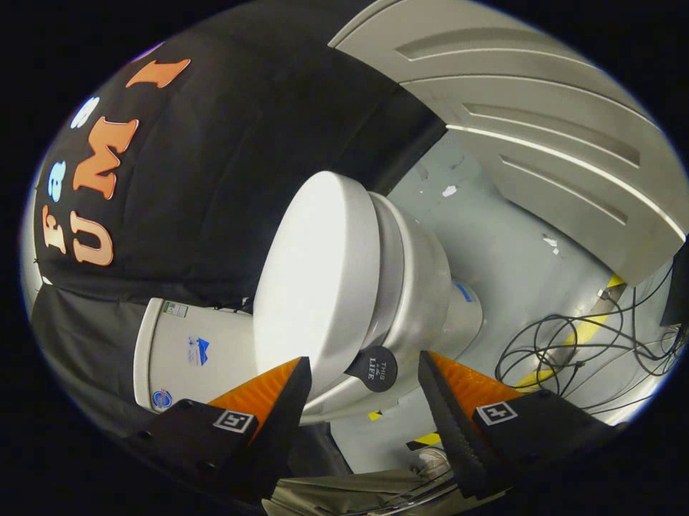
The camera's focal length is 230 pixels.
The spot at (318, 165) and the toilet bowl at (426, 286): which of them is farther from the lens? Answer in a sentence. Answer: From the camera's viewpoint, the farther of the spot at (318, 165) and the toilet bowl at (426, 286) is the spot at (318, 165).
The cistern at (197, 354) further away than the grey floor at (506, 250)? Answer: nope
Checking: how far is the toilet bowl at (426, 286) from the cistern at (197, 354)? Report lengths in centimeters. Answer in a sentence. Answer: Measured in 3D, the distance from the toilet bowl at (426, 286) to the cistern at (197, 354) is 53cm.
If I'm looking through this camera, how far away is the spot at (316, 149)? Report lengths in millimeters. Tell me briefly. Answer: The spot at (316, 149) appears at a camera distance of 866mm.
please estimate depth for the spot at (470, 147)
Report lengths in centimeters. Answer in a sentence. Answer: The estimated depth of the spot at (470, 147) from the camera is 36cm.
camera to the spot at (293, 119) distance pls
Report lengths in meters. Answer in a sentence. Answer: The spot at (293, 119) has a depth from the camera of 0.74m.
